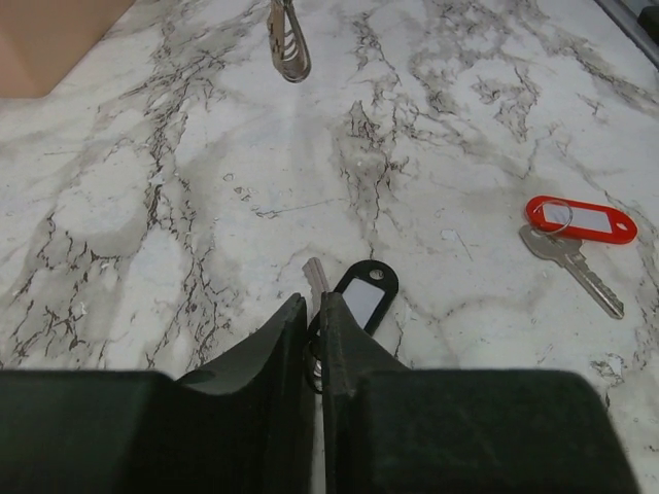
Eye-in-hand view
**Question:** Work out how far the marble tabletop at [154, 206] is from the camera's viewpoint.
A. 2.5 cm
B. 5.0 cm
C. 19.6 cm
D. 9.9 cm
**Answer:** C. 19.6 cm

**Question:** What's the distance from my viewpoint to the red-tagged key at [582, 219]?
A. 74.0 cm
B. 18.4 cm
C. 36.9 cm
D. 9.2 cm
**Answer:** B. 18.4 cm

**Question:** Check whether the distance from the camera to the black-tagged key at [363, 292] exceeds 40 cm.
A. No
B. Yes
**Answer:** A. No

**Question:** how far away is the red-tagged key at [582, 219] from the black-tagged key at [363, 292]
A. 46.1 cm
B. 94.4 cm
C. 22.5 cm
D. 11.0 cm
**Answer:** D. 11.0 cm

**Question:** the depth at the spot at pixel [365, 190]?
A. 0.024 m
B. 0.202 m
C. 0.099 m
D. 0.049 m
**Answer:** B. 0.202 m

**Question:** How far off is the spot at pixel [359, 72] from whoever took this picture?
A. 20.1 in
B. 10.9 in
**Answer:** B. 10.9 in

